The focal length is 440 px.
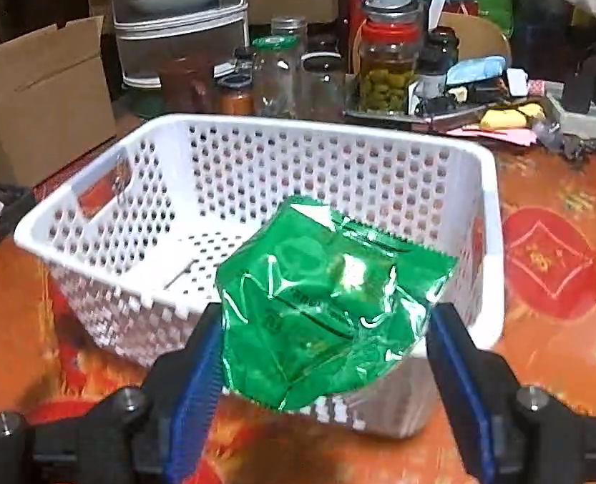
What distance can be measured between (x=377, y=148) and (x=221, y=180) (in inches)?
6.13

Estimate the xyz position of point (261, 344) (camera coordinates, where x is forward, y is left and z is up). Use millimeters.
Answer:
(114, 10, -27)

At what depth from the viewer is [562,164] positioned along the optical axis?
0.52 meters

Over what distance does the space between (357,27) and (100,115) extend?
69.4 cm

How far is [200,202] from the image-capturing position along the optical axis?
17.39 inches

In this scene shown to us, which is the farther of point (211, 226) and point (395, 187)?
point (211, 226)

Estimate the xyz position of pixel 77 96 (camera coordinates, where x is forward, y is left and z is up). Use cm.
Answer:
(56.7, 33.0, 20.5)

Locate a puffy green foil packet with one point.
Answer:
(328, 307)

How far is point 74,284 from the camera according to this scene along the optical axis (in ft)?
0.83

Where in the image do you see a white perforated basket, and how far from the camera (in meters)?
(98,207), 0.355 meters

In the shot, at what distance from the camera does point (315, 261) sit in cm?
12.2

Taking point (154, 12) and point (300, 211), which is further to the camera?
point (154, 12)

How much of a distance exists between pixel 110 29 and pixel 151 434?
0.83 meters

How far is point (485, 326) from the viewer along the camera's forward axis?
0.18 meters

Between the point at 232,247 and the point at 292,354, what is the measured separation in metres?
0.31

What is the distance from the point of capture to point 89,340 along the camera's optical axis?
1.133 feet

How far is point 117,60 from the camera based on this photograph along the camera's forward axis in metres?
0.75

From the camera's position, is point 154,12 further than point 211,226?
Yes

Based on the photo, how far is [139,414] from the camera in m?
0.07
